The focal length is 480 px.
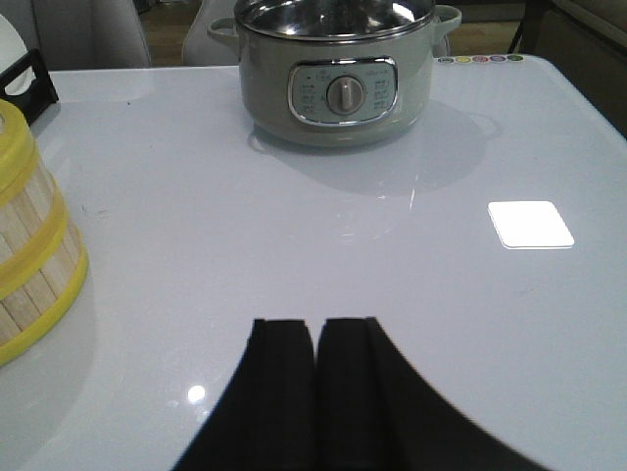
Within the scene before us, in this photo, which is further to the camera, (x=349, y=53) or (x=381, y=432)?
(x=349, y=53)

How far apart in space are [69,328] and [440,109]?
1.709 ft

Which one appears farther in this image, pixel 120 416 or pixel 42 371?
pixel 42 371

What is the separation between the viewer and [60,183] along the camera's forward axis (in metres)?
0.56

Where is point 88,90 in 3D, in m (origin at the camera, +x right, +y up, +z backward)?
(-0.339, 0.204, -0.744)

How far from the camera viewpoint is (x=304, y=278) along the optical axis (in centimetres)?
42.4

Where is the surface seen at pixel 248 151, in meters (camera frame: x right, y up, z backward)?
(-0.077, 0.090, -0.597)

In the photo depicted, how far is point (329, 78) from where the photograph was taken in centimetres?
50.5

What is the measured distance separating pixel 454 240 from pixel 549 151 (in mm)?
215

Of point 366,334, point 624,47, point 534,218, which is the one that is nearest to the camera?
point 366,334

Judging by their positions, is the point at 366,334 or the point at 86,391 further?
the point at 86,391

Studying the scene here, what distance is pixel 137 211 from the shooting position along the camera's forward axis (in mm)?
512

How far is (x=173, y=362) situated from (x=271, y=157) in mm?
292

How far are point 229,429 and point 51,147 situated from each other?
64.3cm

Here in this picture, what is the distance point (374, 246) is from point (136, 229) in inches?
9.42

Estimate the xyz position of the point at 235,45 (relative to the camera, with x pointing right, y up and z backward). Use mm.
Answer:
(-87, 208, -565)

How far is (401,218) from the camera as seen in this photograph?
486 millimetres

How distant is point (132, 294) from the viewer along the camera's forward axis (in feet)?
1.38

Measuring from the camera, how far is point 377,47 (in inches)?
19.72

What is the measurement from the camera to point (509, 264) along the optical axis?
1.414 feet

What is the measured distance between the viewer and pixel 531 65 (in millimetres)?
768

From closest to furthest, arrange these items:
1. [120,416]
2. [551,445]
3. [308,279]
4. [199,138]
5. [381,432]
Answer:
1. [381,432]
2. [551,445]
3. [120,416]
4. [308,279]
5. [199,138]

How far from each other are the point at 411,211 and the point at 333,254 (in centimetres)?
10.4
